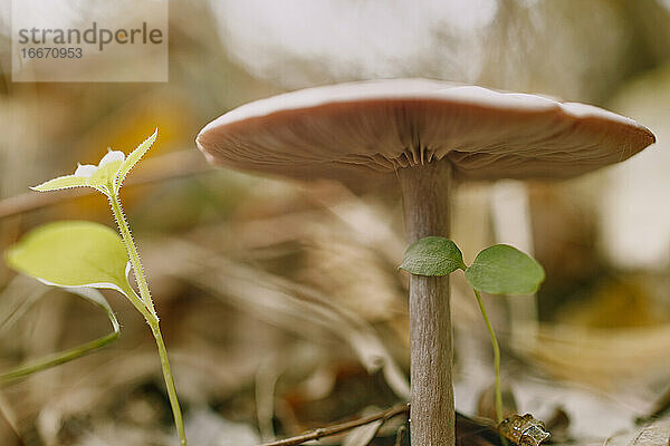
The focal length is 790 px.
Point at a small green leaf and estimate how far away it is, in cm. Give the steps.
Location: (73, 255)
Endpoints: (9, 249), (127, 262)
Size in the image = √((127 − 9)² + (262 − 249)²) = 119 px
Actual size ≈ 1.3 cm
Distance from the camera = focal length × actual size / size in the image = 790 × 1.3 / 119 = 8.6 cm
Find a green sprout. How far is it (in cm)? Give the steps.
Location: (480, 277)
Endpoints: (429, 236), (532, 292)
Size in the image = √((532 − 429)² + (292 − 236)²) = 117 px
Actual size ≈ 1.4 cm
Distance from the camera = focal length × actual size / size in the image = 790 × 1.4 / 117 = 9.5 cm
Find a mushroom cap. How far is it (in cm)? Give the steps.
Location: (418, 133)
Endpoints: (200, 133), (652, 136)
Size in the image = √((652 − 200)² + (136 − 133)²) = 452 px
Actual size ≈ 4.9 cm
Distance from the camera = focal length × actual size / size in the image = 790 × 4.9 / 452 = 8.6 cm
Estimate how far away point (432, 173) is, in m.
0.104
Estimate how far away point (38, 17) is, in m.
0.132
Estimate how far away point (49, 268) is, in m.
0.085
